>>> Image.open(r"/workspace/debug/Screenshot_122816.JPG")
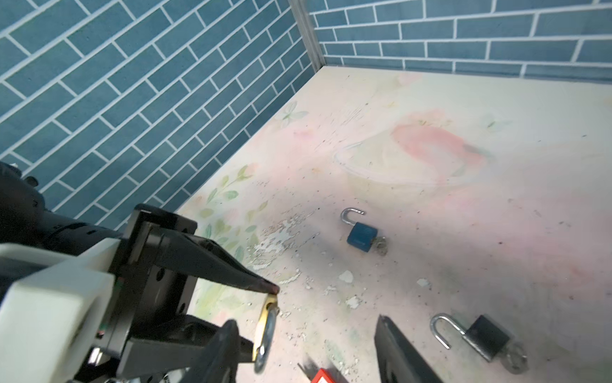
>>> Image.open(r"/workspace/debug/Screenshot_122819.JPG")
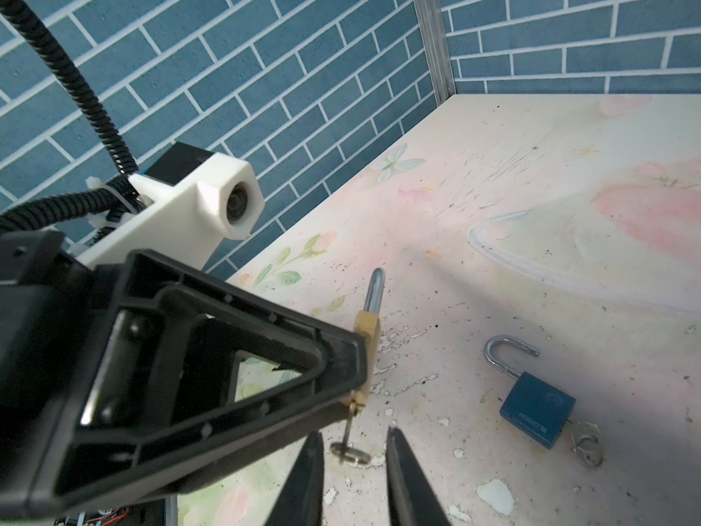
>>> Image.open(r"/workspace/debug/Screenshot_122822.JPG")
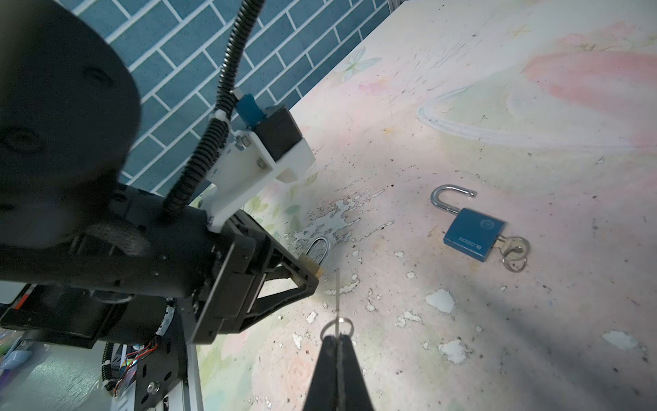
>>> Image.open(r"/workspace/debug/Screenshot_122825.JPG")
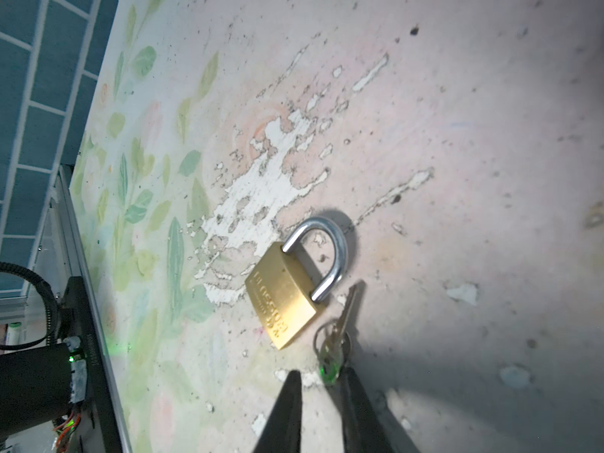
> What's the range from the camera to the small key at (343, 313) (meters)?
0.097 m
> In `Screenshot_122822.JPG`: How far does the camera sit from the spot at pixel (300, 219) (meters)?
0.327 m
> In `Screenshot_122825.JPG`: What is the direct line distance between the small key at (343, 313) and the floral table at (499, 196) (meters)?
0.063 m
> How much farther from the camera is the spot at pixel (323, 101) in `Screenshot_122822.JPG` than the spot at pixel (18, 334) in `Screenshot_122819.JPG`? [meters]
0.412 m
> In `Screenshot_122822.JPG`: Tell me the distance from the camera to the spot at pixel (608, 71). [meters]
0.236 m
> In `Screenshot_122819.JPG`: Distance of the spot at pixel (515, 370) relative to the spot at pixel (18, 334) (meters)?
0.280 m
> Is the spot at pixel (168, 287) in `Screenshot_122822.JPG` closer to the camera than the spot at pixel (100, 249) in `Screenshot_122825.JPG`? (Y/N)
Y
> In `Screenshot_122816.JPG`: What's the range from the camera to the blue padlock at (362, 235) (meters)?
0.368 m
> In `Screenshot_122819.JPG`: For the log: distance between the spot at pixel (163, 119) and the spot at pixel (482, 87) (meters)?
0.597 m
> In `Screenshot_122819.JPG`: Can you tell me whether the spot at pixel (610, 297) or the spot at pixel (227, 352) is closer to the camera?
The spot at pixel (227, 352)
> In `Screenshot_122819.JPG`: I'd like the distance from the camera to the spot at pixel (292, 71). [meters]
0.535 m
